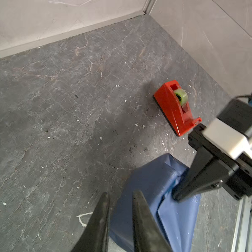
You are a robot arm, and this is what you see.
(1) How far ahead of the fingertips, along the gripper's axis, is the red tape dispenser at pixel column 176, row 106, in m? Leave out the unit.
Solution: 0.321
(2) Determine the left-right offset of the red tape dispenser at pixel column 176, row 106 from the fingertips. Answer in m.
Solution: 0.162 to the right
